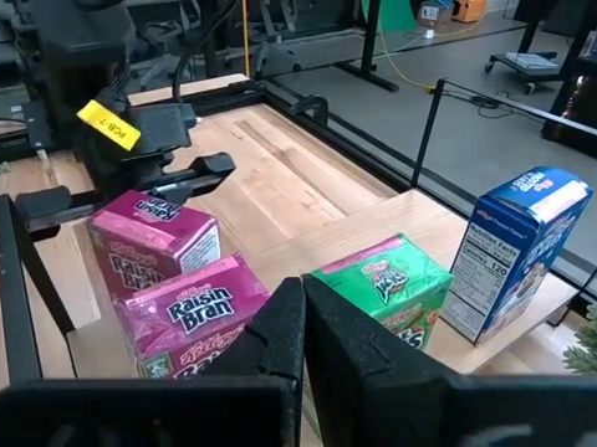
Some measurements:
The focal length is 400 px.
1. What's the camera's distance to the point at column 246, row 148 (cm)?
The depth is 67.2cm.
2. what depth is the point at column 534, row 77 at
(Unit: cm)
Roughly 359.8cm.
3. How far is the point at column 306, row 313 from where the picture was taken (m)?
About 0.085m.
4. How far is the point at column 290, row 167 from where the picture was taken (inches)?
Approximately 24.7in.
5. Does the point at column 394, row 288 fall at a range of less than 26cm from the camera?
yes
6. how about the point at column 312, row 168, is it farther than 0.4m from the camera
yes
